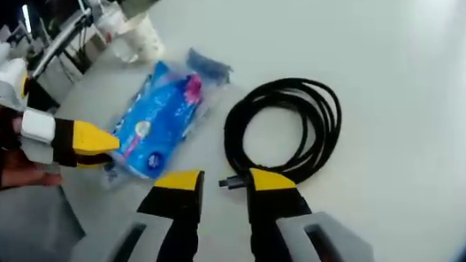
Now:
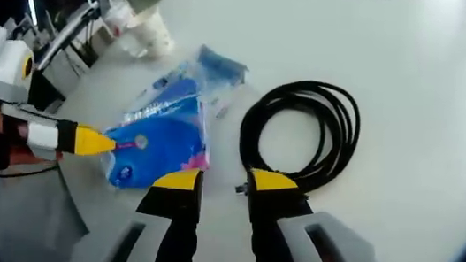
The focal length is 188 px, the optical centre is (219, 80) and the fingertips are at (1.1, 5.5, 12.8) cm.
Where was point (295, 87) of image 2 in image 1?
[280, 84]
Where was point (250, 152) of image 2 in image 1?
[235, 149]
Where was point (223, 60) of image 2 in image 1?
[208, 62]
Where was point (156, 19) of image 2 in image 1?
[146, 24]
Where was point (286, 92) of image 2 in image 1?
[271, 90]
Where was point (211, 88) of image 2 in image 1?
[198, 89]
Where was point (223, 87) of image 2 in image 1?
[209, 87]
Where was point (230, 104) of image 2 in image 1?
[215, 104]
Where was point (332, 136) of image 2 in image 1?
[314, 131]
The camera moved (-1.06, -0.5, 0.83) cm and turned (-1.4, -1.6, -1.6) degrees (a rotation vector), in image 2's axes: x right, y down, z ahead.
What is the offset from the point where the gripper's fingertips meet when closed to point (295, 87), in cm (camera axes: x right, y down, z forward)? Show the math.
In image 1: (280, 84)
Lens distortion: too large to triangulate
Estimated depth: about 18.0 cm
Right of the camera: about 7.7 cm
Down from the camera: about 0.7 cm
From the fingertips = (right, down, depth) - fingertips = (7.7, 0.7, 18.0) - (1.1, 5.5, 12.8) = (6.6, -4.8, 5.2) cm
Between the fingers? no
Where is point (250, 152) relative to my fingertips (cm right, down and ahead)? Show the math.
In image 1: (235, 149)
Lens distortion: too large to triangulate
Estimated depth: about 15.1 cm
Right of the camera: about 2.7 cm
Down from the camera: about 6.2 cm
From the fingertips = (right, down, depth) - fingertips = (2.7, 6.2, 15.1) - (1.1, 5.5, 12.8) = (1.6, 0.7, 2.3) cm
Between the fingers? no
